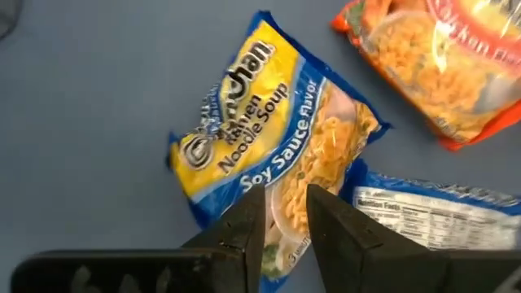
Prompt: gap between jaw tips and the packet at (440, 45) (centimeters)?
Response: 14.3 cm.

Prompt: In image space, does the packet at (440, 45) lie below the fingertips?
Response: No.

